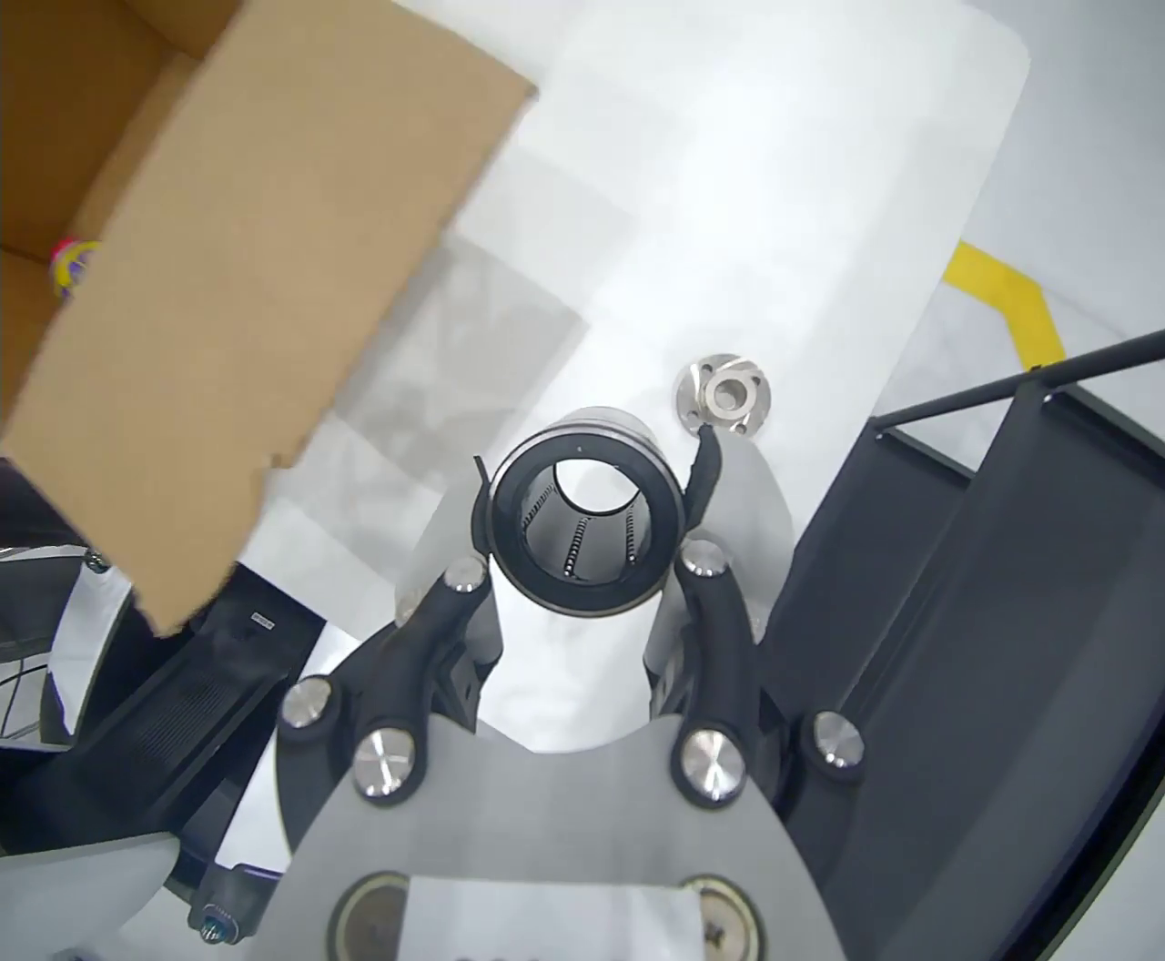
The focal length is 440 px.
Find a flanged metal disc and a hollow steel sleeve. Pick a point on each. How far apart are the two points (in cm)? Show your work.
Flanged metal disc: at (724, 396), depth ~ 26.0 cm
Hollow steel sleeve: at (575, 545), depth ~ 12.0 cm
Difference in the image plane ~ 11.4 cm
Depth difference = 26.0 - 12.0 = 14.0 cm
Distance = sqrt(difference in the image plane**2 + depth difference**2) = sqrt(11.4**2 + 14.0**2) = 18.1 cm
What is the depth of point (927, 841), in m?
0.442
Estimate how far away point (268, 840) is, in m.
0.559
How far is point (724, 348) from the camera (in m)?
0.282
